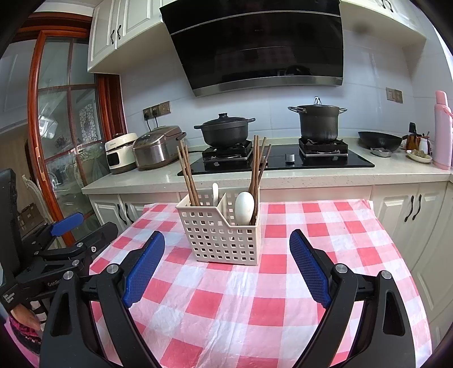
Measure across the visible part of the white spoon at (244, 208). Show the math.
Real span ≈ 3.5 cm
Edge pixels: (234, 208), (253, 208)
Apparent span = 253 − 234 = 19 px
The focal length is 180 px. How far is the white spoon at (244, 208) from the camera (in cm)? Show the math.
Distance = focal length × real span / apparent span = 180 × 3.5 / 19 = 33.2 cm
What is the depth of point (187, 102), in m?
1.08
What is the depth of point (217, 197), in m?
0.37
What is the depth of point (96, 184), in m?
0.89
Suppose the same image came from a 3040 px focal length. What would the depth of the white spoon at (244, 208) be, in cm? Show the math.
Distance = focal length × real span / apparent span = 3040 × 3.5 / 19 = 560.0 cm
